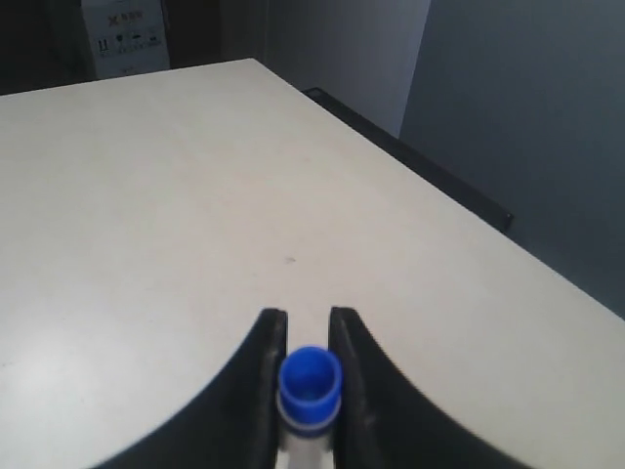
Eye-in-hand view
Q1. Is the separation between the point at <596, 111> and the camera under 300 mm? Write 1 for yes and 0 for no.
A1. 0

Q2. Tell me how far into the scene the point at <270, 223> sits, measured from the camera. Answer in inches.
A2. 17.3

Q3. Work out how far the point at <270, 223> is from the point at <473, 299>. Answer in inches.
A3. 7.3

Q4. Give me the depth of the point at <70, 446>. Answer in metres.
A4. 0.271

